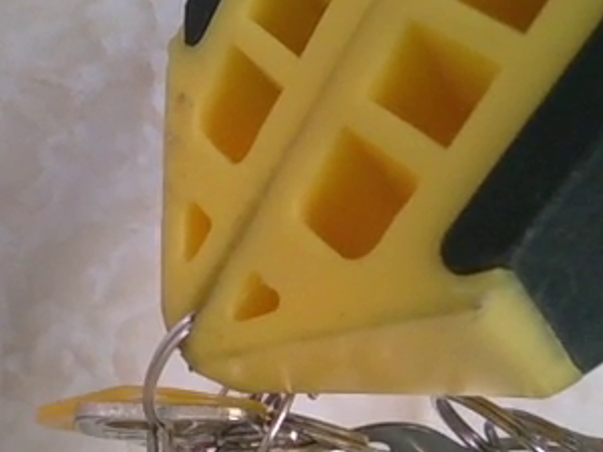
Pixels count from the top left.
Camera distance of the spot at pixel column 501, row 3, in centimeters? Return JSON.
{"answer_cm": 7.4}
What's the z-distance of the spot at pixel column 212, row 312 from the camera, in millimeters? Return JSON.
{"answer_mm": 85}
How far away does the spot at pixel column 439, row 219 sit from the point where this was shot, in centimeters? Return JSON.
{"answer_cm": 6.8}
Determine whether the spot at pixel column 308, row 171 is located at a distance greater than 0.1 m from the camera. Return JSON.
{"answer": false}
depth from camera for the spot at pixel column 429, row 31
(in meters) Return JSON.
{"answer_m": 0.071}
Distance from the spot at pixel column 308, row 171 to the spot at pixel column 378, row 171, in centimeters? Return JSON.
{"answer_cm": 0.7}
